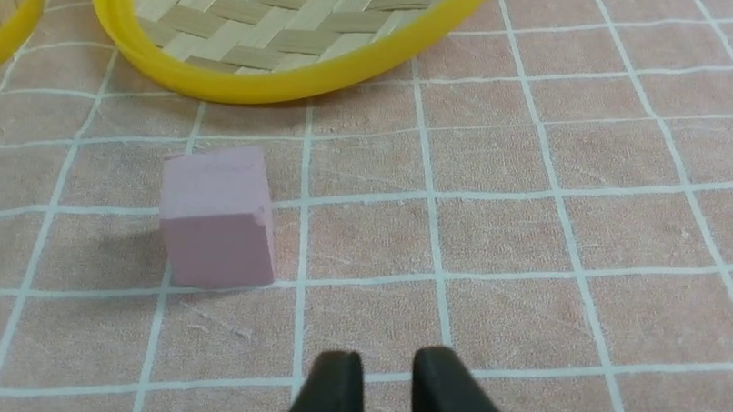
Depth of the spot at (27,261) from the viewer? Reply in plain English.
28.1 centimeters, roughly.
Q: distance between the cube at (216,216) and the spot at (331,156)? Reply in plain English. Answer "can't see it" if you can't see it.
My estimate is 7.9 centimeters.
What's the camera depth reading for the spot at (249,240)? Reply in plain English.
The camera is 25.1 centimeters from the spot at (249,240).
